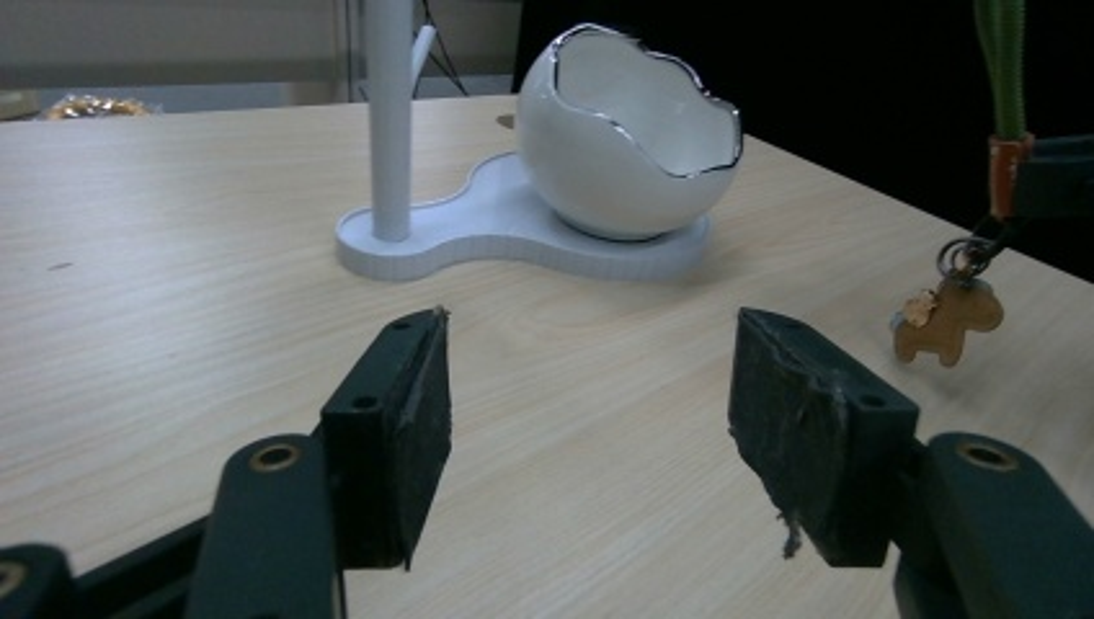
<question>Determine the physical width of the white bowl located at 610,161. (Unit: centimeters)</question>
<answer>12.4</answer>
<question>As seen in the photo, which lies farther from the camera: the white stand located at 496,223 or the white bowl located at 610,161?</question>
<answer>white stand</answer>
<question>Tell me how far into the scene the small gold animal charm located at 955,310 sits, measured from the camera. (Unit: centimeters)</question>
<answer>27.0</answer>
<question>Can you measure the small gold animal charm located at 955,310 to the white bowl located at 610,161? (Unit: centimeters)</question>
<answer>18.4</answer>
